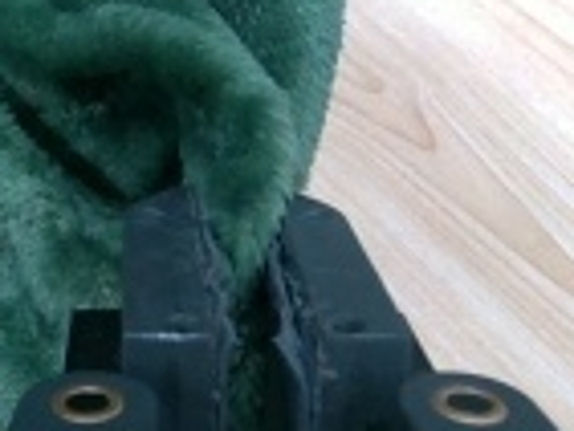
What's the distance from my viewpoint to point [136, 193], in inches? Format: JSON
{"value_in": 4.6}
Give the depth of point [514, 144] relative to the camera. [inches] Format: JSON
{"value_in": 11.4}
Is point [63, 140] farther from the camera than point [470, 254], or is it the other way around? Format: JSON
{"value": "point [470, 254]"}
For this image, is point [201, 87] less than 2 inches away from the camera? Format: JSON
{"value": false}
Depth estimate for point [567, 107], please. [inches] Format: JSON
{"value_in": 11.7}
